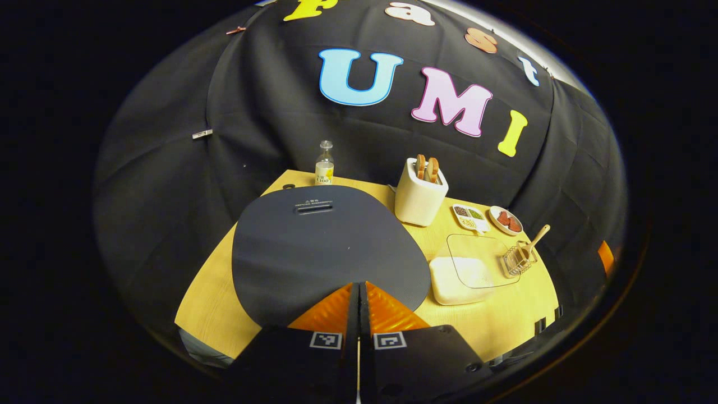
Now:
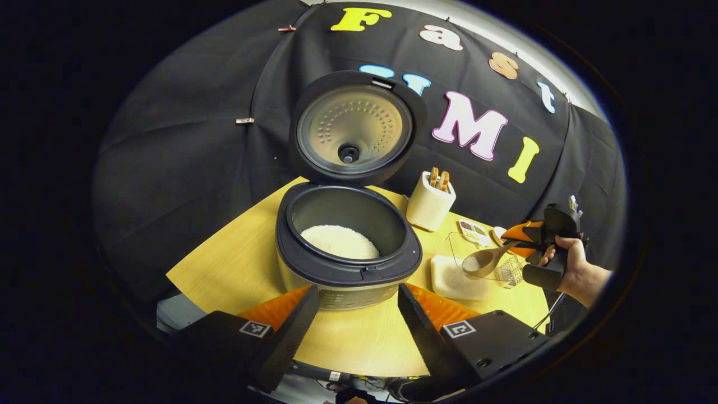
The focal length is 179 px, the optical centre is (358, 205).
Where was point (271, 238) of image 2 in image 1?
hidden
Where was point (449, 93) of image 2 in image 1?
[425, 69]
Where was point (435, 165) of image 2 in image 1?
[420, 151]
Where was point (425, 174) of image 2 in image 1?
[410, 161]
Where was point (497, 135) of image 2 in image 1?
[483, 110]
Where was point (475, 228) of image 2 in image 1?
[471, 211]
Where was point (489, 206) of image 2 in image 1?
[482, 184]
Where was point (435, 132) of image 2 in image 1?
[415, 113]
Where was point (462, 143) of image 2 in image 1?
[446, 122]
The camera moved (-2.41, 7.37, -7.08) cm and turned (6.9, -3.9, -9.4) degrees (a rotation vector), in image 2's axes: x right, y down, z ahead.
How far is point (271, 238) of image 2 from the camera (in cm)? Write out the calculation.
Match in image 1: hidden, so can't triangulate
Depth by eye ~ 38.2 cm
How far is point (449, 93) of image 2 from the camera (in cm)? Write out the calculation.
Match in image 1: (425, 69)
Lens distortion: too large to triangulate
Depth by eye ~ 58.5 cm
